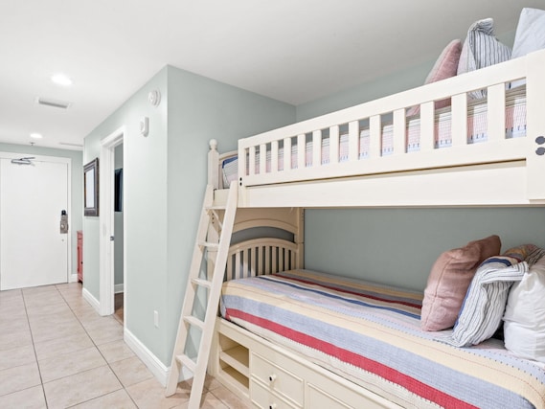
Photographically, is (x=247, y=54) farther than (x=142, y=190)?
No

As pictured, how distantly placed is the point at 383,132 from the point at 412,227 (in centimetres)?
120

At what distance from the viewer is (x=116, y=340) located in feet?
10.1

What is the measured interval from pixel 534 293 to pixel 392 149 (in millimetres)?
746

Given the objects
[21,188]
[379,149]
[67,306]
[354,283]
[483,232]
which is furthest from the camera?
[21,188]

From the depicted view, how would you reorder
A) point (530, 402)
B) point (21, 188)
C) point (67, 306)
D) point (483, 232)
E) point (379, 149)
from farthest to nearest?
point (21, 188) > point (67, 306) > point (483, 232) > point (379, 149) > point (530, 402)

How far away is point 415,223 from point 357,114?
4.09ft

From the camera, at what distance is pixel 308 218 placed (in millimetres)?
3201

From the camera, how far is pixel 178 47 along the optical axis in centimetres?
214

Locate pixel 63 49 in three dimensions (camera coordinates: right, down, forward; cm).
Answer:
(-142, -106, 214)

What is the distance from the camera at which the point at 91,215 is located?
419 cm

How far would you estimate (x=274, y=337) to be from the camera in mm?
1931

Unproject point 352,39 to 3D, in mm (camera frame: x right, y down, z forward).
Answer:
(524, -1075, 2082)

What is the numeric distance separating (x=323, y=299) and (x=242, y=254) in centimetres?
101

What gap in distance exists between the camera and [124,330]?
3181 mm

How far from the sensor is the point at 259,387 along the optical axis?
202cm

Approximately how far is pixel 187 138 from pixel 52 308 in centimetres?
325

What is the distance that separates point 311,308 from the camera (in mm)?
1831

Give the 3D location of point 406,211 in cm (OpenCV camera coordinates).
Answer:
(103, 5, 246)

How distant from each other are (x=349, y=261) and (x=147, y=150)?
2.00 metres

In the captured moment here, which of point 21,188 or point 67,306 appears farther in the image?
point 21,188

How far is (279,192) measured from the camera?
76.9 inches

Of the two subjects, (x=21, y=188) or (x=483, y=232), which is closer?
(x=483, y=232)
